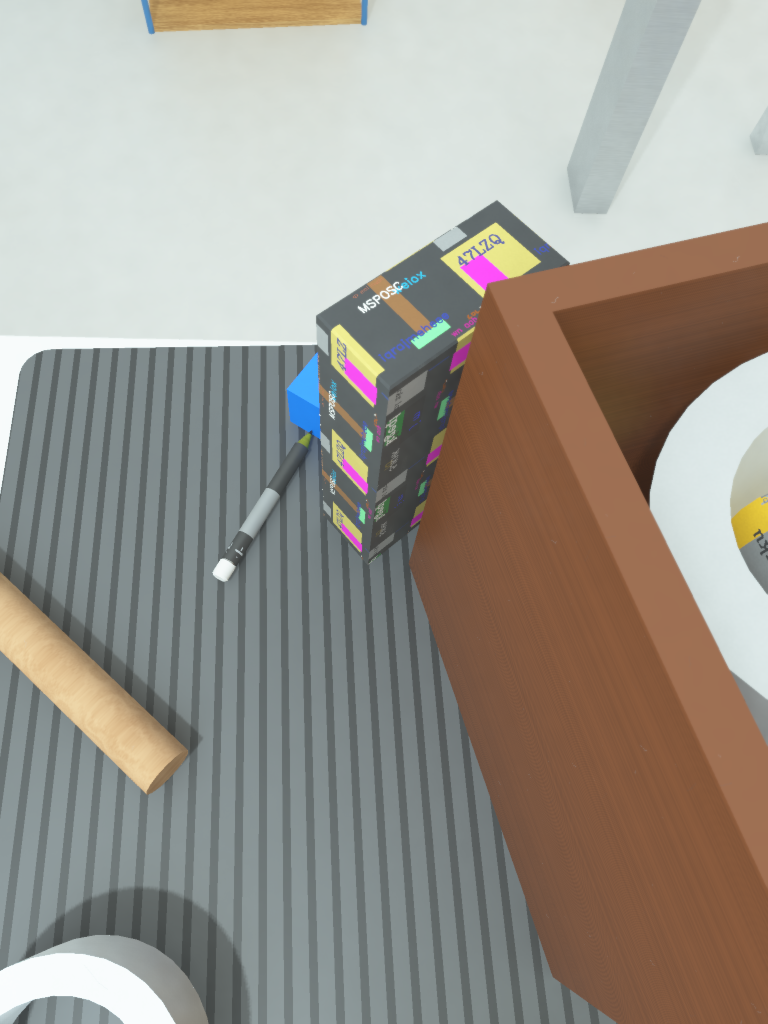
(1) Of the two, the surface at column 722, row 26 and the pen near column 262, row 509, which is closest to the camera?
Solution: the pen near column 262, row 509
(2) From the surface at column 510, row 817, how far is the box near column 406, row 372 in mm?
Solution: 202 mm
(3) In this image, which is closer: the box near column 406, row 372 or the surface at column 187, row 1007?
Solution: the box near column 406, row 372
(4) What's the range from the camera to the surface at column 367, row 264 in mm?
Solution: 1491 mm
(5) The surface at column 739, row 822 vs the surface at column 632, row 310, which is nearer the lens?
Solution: the surface at column 739, row 822
